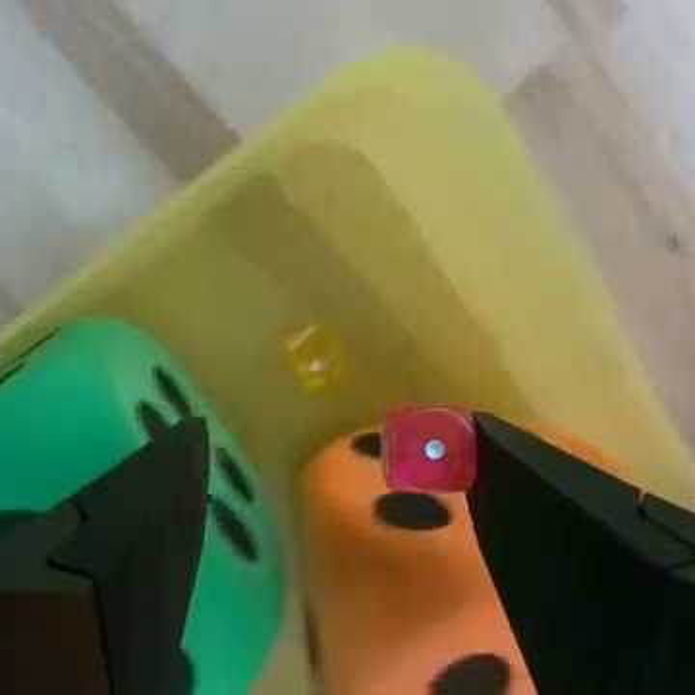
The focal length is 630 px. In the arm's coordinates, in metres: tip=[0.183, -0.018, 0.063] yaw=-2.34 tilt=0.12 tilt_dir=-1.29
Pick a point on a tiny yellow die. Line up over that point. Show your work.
Tiny yellow die: at (309, 358)
Spot straight below the gripper: (312, 340)
Gap right in the picture ≈ -0.001 m
Gap up in the picture ≈ -0.005 m
Picture right, in the arm's axes = (cos(yaw), sin(yaw)) = (cos(-2.34), sin(-2.34)) = (-0.696, -0.718)
Picture up, in the arm's axes = (-sin(yaw), cos(yaw)) = (0.718, -0.696)
Move = gap right × picture right + gap up × picture up = -0.001 × (-0.696, -0.718) + (-0.005) × (0.718, -0.696) = (-0.003, 0.004) m
New position = tip + move = (0.183, -0.018) + (-0.003, 0.004) = (0.180, -0.014) m
Length of the move = √((-0.003)² + 0.004²) = 0.005 m
Lined up to begin with (within 0.02 m)? 0.005 < 0.02, so yes
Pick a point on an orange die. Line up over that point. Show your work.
Orange die: at (400, 578)
Spot straight below the gripper: (312, 340)
Gap right in the picture ≈ 0.012 m
Gap up in the picture ≈ -0.033 m
Picture right, in the arm's axes = (cos(yaw), sin(yaw)) = (cos(-2.34), sin(-2.34)) = (-0.696, -0.718)
Picture up, in the arm's axes = (-sin(yaw), cos(yaw)) = (0.718, -0.696)
Move = gap right × picture right + gap up × picture up = 0.012 × (-0.696, -0.718) + (-0.033) × (0.718, -0.696) = (-0.032, 0.014) m
New position = tip + move = (0.183, -0.018) + (-0.032, 0.014) = (0.151, -0.004) m
Length of the move = √((-0.032)² + 0.014²) = 0.035 m
Lined up to begin with (within 0.02 m)? 0.035 ≥ 0.02, so no
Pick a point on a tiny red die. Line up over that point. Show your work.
Tiny red die: at (427, 448)
Spot straight below the gripper: (312, 340)
Gap right in the picture ≈ 0.011 m
Gap up in the picture ≈ 0.003 m
Picture right, in the arm's axes = (cos(yaw), sin(yaw)) = (cos(-2.34), sin(-2.34)) = (-0.696, -0.718)
Picture up, in the arm's axes = (-sin(yaw), cos(yaw)) = (0.718, -0.696)
Move = gap right × picture right + gap up × picture up = 0.011 × (-0.696, -0.718) + 0.003 × (0.718, -0.696) = (-0.006, -0.010) m
New position = tip + move = (0.183, -0.018) + (-0.006, -0.010) = (0.177, -0.028) m
Length of the move = √((-0.006)² + (-0.010)²) = 0.012 m
Lined up to begin with (within 0.02 m)? 0.012 < 0.02, so yes
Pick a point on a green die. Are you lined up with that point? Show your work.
Green die: at (6, 464)
Spot straight below the gripper: (312, 340)
Gap right in the picture ≈ -0.060 m
Gap up in the picture ≈ -0.003 m
Picture right, in the arm's axes = (cos(yaw), sin(yaw)) = (cos(-2.34), sin(-2.34)) = (-0.696, -0.718)
Picture up, in the arm's axes = (-sin(yaw), cos(yaw)) = (0.718, -0.696)
Move = gap right × picture right + gap up × picture up = -0.060 × (-0.696, -0.718) + (-0.003) × (0.718, -0.696) = (0.040, 0.045) m
New position = tip + move = (0.183, -0.018) + (0.040, 0.045) = (0.223, 0.027) m
Length of the move = √(0.040² + 0.045²) = 0.060 m
Lined up (within 0.02 m)? 0.060 ≥ 0.02, so no
